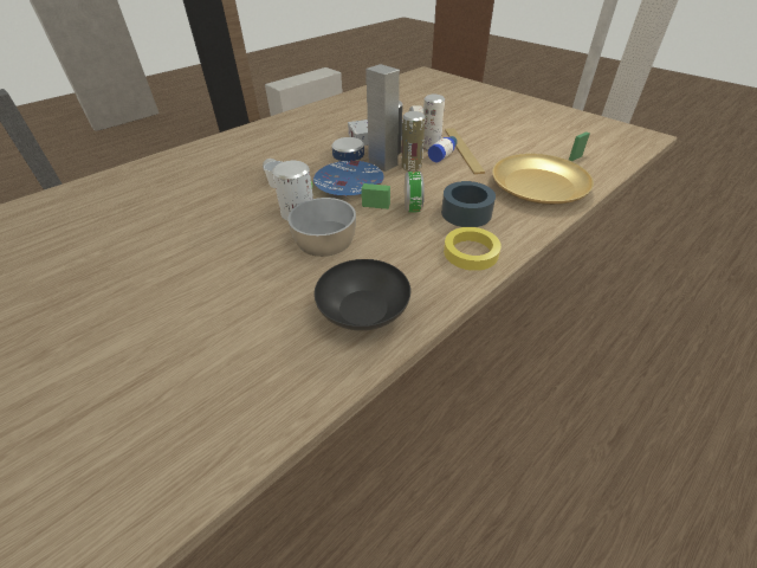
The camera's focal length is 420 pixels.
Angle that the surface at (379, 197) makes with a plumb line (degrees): 1°
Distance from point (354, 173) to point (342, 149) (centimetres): 8 centimetres
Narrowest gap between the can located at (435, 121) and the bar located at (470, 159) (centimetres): 4 centimetres
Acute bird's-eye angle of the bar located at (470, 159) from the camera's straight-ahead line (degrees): 8°
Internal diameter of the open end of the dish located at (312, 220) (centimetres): 12 centimetres
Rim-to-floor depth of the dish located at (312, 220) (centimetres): 5 centimetres
